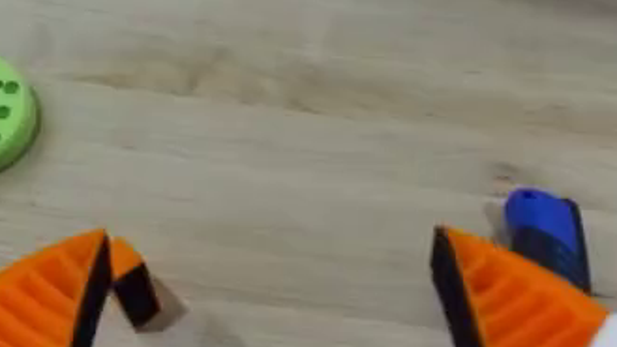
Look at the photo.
Operator: What's the depth of the spot at x=334, y=15 in this frame?
(1) 51 cm (2) 93 cm
Robot: 1
Operator: depth of the blue screwdriver located at x=544, y=229
(1) 40 cm (2) 24 cm (3) 68 cm
Robot: 1
Operator: What's the z-distance of the spot at x=415, y=137 from the camera?
(1) 31 cm (2) 47 cm (3) 103 cm (4) 69 cm
Robot: 2
Operator: If you stretched a string from the blue screwdriver located at x=544, y=229 straight to the spot at x=334, y=15, how long would it be?
(1) 12 cm (2) 21 cm
Robot: 2
Operator: If I'm looking through this camera, how far away is the spot at x=212, y=79?
(1) 47 cm (2) 29 cm
Robot: 1
Operator: How much distance separates the camera from the spot at x=72, y=165?
(1) 43 cm (2) 29 cm
Robot: 1
Operator: Check: the spot at x=612, y=81 nearer than 70 cm to camera?
(1) No (2) Yes
Robot: 2
Operator: So how far is the spot at x=612, y=81 from the spot at x=190, y=59?
(1) 14 cm (2) 6 cm (3) 30 cm
Robot: 3
